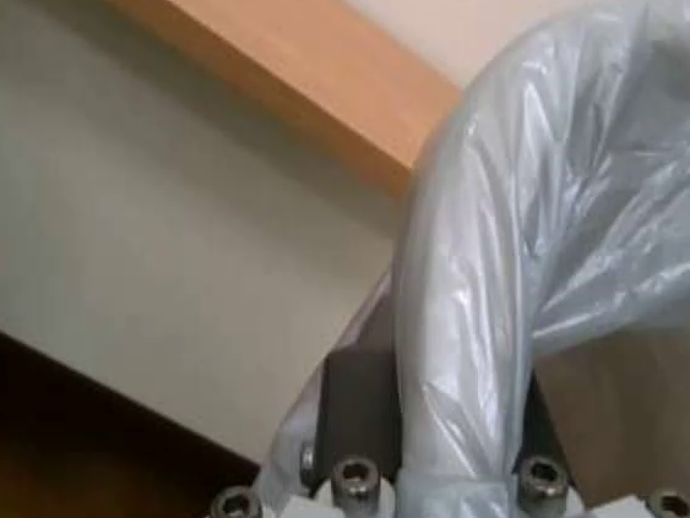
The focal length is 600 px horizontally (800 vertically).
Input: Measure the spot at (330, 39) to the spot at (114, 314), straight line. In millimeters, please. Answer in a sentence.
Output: Between the spot at (330, 39) and the spot at (114, 314), the distance is 174mm.
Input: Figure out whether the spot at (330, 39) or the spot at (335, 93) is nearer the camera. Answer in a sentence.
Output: Comparing the spot at (335, 93) and the spot at (330, 39), the smaller distance from the camera belongs to the spot at (335, 93).
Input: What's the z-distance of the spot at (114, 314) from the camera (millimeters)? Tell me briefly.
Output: The spot at (114, 314) is at a depth of 296mm.
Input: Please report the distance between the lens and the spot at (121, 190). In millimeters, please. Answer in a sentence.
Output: The picture puts the spot at (121, 190) at a depth of 273mm.
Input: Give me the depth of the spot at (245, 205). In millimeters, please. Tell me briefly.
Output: The depth of the spot at (245, 205) is 274mm.
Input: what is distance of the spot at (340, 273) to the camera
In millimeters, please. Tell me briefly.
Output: The depth of the spot at (340, 273) is 284mm.
